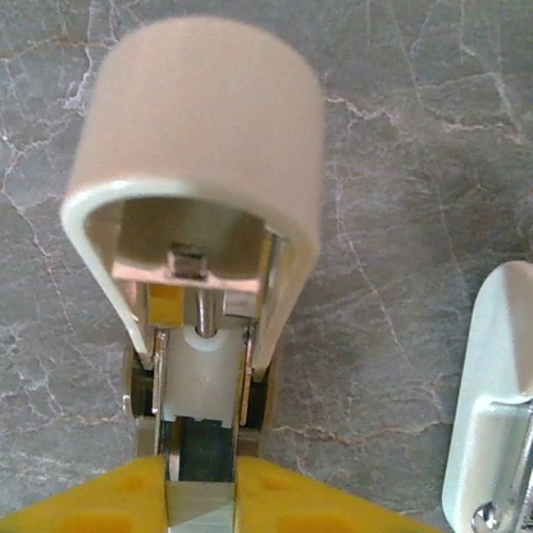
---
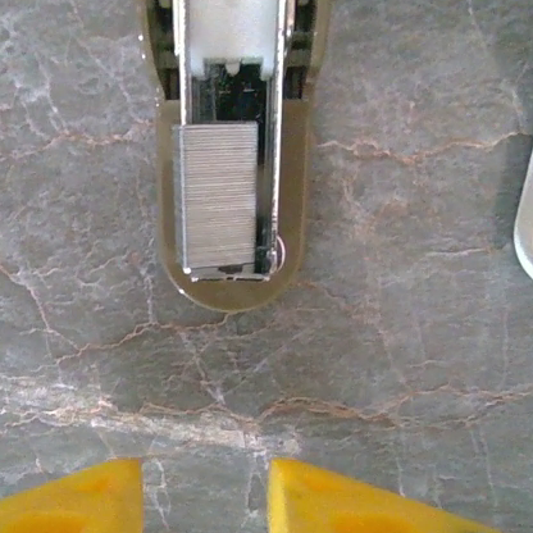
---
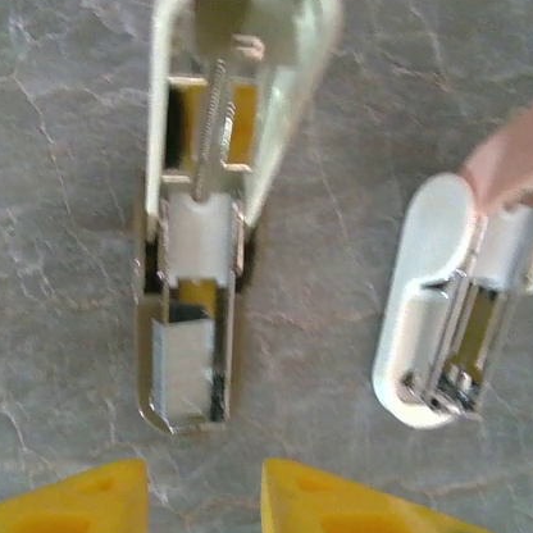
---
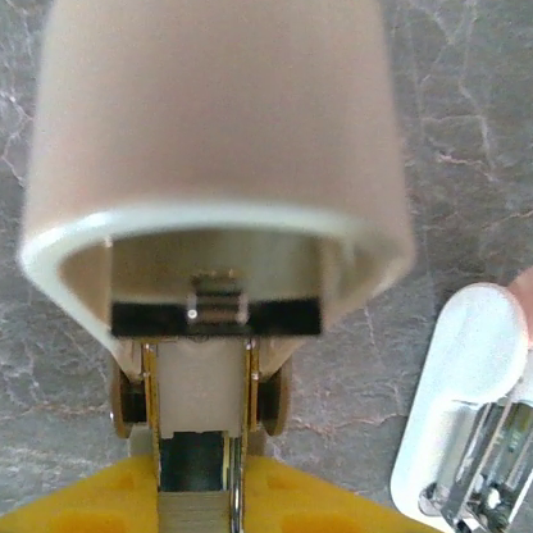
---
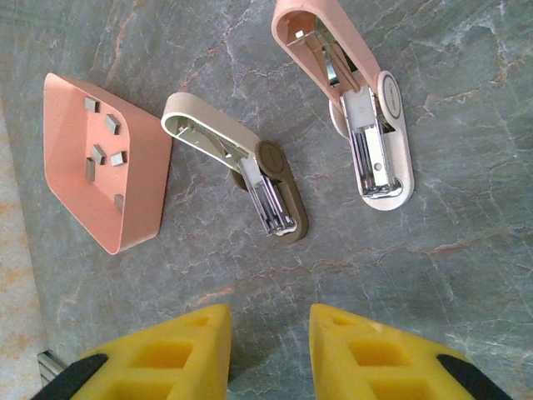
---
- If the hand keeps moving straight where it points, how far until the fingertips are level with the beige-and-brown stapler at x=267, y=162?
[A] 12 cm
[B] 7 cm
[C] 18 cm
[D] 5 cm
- A
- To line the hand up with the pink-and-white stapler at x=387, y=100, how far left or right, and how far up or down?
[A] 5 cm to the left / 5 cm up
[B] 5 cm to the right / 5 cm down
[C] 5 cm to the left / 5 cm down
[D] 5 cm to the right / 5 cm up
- D
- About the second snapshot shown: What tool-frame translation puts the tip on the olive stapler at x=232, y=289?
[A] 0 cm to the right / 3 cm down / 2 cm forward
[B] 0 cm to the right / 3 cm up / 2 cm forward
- B
